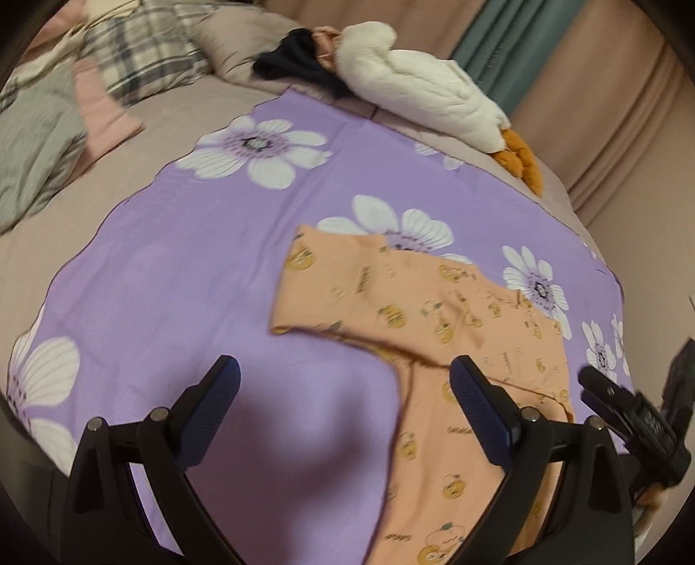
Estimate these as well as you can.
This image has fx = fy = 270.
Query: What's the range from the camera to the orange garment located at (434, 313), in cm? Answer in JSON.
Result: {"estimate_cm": 27.1}
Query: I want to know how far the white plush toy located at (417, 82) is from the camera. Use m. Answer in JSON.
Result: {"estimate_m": 0.438}
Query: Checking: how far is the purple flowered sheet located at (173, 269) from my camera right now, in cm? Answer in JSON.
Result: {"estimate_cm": 20.6}
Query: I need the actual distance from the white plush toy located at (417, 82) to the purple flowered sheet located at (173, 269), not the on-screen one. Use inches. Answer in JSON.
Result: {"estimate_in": 22.4}
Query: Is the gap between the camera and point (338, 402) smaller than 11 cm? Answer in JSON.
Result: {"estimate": false}
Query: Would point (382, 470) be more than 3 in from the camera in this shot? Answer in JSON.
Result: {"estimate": true}
